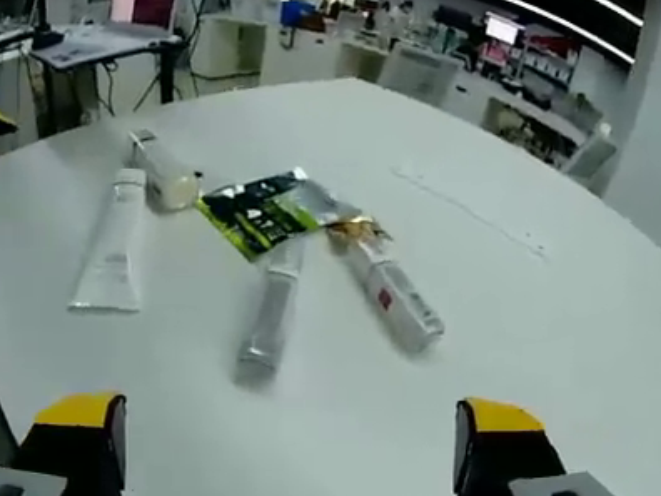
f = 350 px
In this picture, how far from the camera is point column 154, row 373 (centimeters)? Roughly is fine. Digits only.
21
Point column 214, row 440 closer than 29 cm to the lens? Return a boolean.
true
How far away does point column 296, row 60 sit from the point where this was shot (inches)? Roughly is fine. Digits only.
105
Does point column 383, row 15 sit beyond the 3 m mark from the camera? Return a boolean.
true
